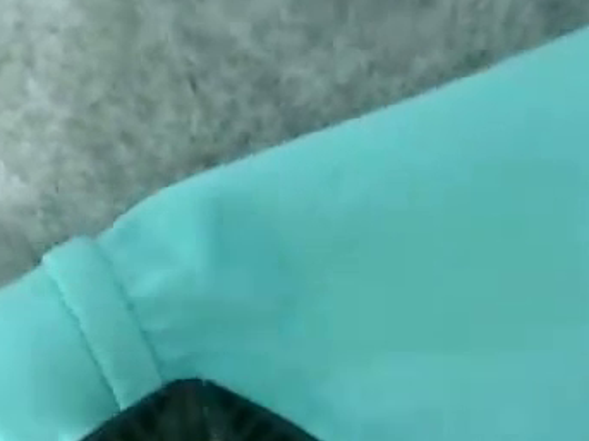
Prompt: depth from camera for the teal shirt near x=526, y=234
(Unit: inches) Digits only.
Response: 5.5

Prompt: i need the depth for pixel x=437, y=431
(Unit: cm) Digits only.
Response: 14.2

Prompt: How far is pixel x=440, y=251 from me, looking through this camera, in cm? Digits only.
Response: 13.9

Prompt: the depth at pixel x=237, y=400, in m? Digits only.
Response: 0.124

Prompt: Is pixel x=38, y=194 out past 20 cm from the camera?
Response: nope

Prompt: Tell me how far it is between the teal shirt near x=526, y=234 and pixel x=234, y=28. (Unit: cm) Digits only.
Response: 6.6

